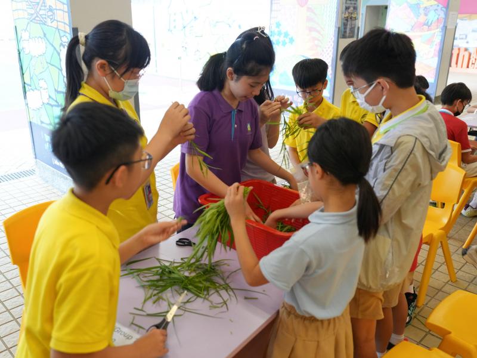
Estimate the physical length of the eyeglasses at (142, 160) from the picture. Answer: 0.4 ft.
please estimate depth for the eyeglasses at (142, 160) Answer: 4.5 ft.
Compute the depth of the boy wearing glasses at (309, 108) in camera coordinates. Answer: 8.6 ft.
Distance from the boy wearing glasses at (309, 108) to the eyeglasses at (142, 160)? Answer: 4.6 ft.
